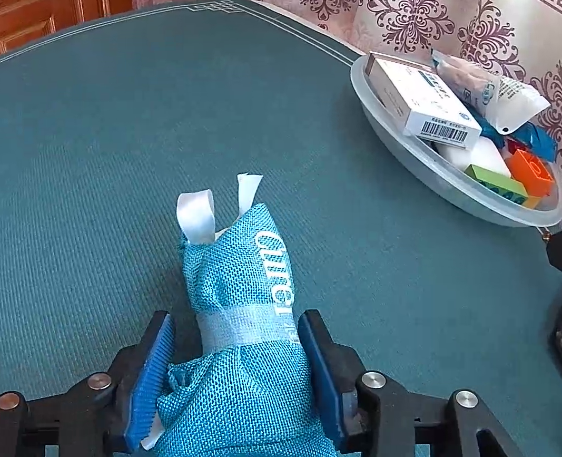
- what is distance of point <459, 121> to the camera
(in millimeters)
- 187 mm.
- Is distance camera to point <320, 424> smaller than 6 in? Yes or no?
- Yes.
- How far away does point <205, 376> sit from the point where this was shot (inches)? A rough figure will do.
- 3 in.
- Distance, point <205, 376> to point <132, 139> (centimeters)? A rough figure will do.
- 17 cm.
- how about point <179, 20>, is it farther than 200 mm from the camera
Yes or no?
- Yes.
